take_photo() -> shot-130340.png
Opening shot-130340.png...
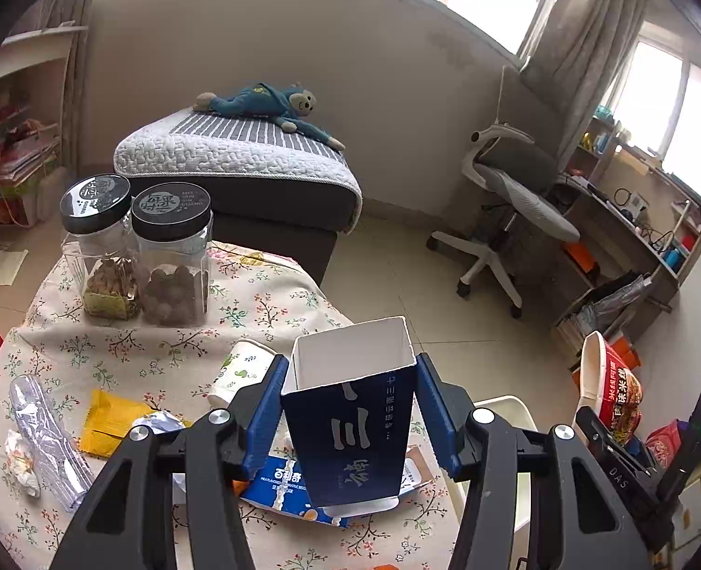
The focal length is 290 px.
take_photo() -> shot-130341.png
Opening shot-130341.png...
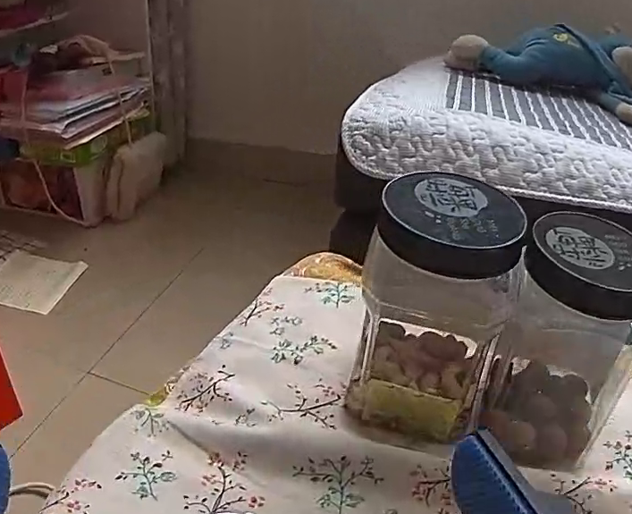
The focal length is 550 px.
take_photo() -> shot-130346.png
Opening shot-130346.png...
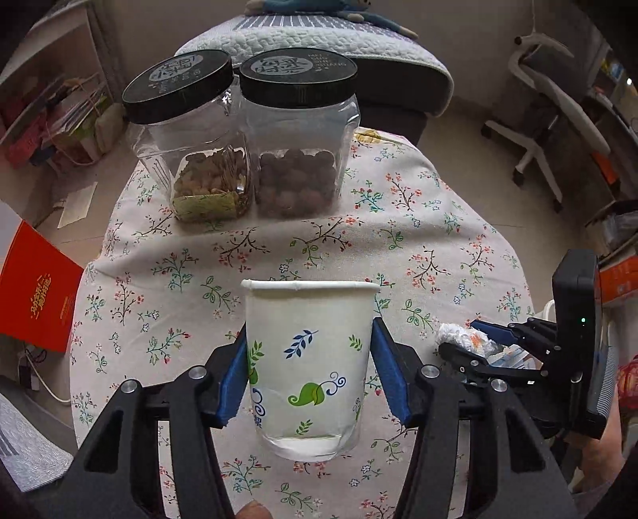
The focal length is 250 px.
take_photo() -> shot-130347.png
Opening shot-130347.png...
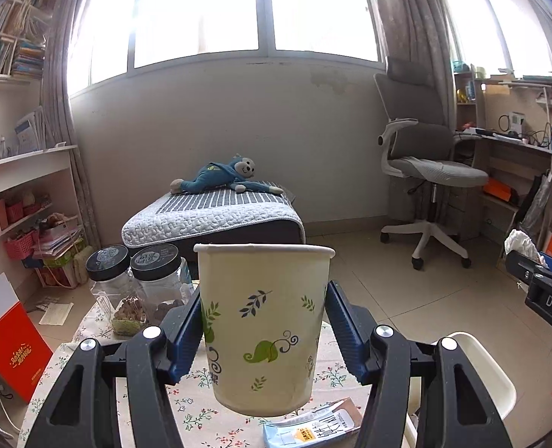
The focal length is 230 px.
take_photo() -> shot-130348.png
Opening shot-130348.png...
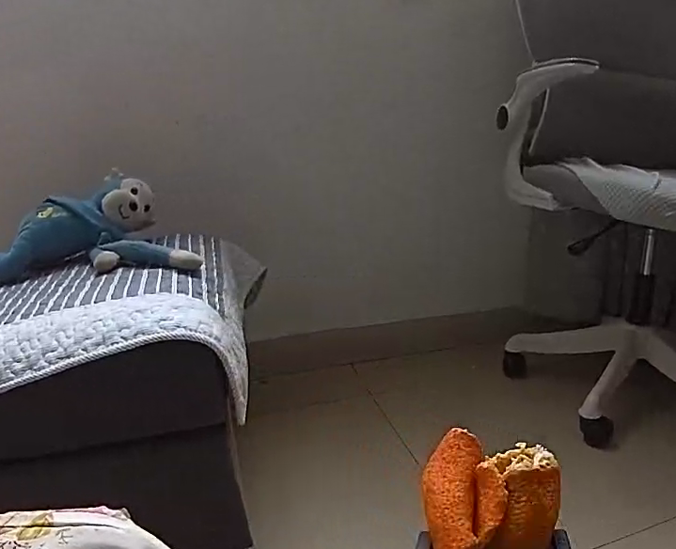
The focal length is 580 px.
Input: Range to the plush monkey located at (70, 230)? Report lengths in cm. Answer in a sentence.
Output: The plush monkey located at (70, 230) appears at a camera distance of 87.7 cm.
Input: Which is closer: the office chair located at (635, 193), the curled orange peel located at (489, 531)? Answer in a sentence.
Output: Of the curled orange peel located at (489, 531) and the office chair located at (635, 193), the one nearer the lens is the curled orange peel.
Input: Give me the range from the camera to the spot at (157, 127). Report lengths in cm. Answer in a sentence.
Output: The distance between the camera and the spot at (157, 127) comes out to 114.2 cm.
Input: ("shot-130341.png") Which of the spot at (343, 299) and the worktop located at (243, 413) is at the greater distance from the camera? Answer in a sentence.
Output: For the spot at (343, 299) versus the worktop located at (243, 413), the deeper object is the spot at (343, 299).
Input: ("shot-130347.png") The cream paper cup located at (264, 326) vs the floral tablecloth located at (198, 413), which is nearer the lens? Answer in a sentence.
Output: Between the cream paper cup located at (264, 326) and the floral tablecloth located at (198, 413), the one closer to the camera is the cream paper cup.
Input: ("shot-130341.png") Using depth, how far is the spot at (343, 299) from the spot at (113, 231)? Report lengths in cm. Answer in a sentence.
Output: Going straight from the spot at (343, 299) to the spot at (113, 231) covers 77.5 cm.
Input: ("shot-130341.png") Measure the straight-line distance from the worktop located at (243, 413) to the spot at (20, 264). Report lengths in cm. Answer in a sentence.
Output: The real-world distance between the worktop located at (243, 413) and the spot at (20, 264) is approximately 81.9 cm.
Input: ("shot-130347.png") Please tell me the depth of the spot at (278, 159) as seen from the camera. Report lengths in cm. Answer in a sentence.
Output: The distance between the camera and the spot at (278, 159) comes out to 121.2 cm.
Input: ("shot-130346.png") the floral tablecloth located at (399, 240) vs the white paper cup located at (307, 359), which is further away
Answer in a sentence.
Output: Of the floral tablecloth located at (399, 240) and the white paper cup located at (307, 359), the camera is farther from the floral tablecloth.
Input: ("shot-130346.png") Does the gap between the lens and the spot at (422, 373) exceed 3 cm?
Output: yes
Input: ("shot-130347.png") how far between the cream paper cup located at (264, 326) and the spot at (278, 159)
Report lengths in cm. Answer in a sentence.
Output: Measured in 3D, the distance from the cream paper cup located at (264, 326) to the spot at (278, 159) is 119.7 cm.
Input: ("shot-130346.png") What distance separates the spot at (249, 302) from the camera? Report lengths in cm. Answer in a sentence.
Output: Along the camera's viewing axis, the spot at (249, 302) is 8.3 cm out.
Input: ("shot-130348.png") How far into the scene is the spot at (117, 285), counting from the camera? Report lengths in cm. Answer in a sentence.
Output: From where the picture was taken, the spot at (117, 285) is about 73.6 cm away.
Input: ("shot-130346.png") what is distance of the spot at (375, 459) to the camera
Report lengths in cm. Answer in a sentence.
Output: The camera is separated from the spot at (375, 459) by 16.7 cm.
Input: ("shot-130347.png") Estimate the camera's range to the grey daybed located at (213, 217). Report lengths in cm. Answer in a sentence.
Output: Along the camera's viewing axis, the grey daybed located at (213, 217) is 64.5 cm out.
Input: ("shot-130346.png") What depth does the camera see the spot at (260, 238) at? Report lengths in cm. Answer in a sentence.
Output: The distance between the lens and the spot at (260, 238) is 23.3 cm.
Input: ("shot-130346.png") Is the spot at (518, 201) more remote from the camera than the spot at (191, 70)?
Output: yes
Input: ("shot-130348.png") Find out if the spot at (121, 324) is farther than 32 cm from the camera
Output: yes
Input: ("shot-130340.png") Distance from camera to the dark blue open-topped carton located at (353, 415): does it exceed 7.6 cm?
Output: yes
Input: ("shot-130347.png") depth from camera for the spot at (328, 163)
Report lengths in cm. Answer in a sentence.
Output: From where the picture was taken, the spot at (328, 163) is about 126.4 cm away.
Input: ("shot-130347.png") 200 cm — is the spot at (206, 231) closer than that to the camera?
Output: yes
